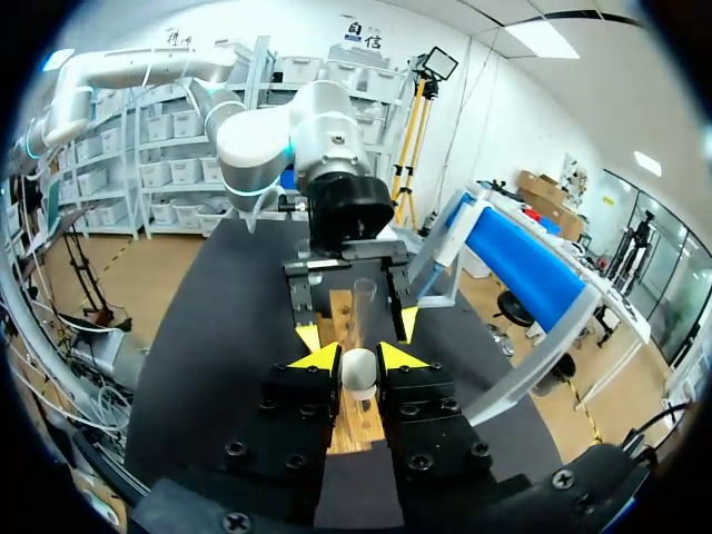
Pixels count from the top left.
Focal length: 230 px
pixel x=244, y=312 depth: 40 cm
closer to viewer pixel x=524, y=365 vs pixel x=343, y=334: Pixel x=524, y=365
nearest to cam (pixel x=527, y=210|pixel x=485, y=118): Pixel x=527, y=210
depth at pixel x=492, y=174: 256 cm
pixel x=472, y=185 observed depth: 223 cm
